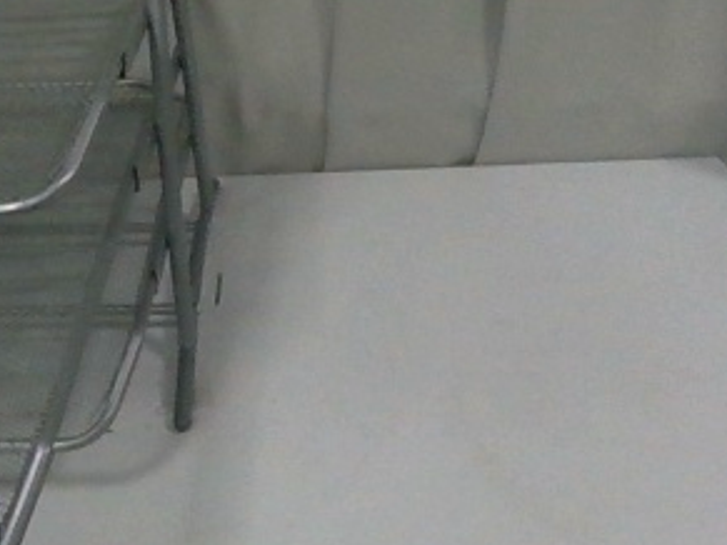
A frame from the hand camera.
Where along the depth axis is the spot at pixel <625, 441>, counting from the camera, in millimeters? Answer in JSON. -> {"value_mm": 516}
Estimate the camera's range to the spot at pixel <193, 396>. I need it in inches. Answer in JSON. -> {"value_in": 21.1}
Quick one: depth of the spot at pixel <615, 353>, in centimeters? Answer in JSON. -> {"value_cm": 58.2}
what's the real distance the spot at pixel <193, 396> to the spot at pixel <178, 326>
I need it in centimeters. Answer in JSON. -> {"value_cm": 4.0}
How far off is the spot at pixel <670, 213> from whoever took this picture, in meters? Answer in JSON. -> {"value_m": 0.723}
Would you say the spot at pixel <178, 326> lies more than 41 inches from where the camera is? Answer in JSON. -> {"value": false}
